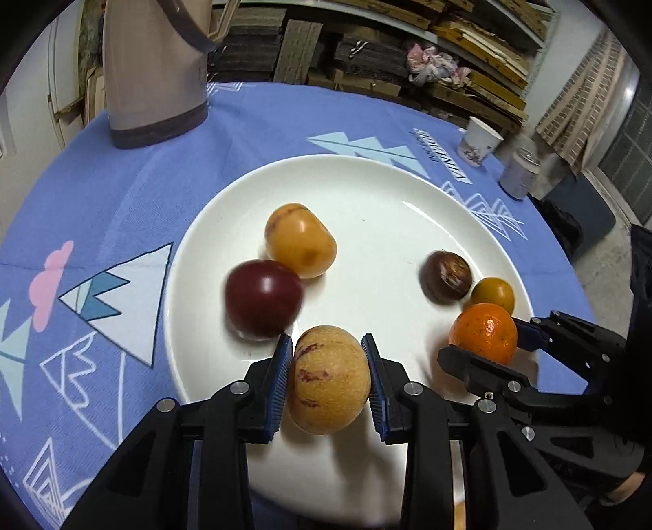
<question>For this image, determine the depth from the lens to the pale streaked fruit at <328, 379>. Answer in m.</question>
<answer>It's 0.08 m away.</answer>
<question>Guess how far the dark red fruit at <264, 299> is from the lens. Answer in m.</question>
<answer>The depth is 0.11 m.</answer>
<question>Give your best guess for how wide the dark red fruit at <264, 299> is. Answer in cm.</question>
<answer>The dark red fruit at <264, 299>: about 4 cm.</answer>
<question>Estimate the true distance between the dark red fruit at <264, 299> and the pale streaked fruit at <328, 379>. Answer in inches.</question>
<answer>About 2 in apart.</answer>
